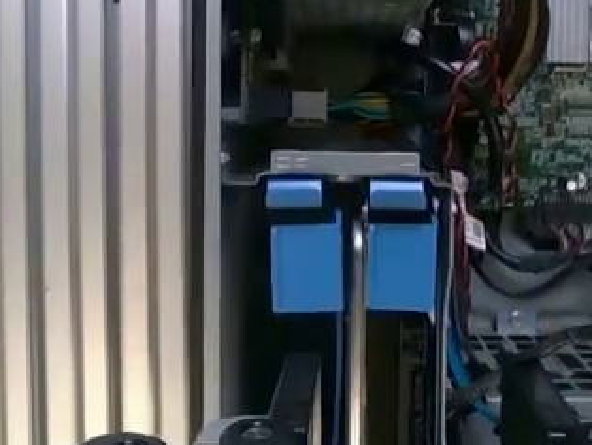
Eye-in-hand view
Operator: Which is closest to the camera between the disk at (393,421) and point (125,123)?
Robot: The disk at (393,421).
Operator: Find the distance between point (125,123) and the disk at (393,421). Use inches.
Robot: 8.5in.
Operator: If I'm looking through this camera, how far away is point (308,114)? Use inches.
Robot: 10.7in.
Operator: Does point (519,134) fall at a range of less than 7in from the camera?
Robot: No.
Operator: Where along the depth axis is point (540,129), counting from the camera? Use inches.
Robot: 13.7in.
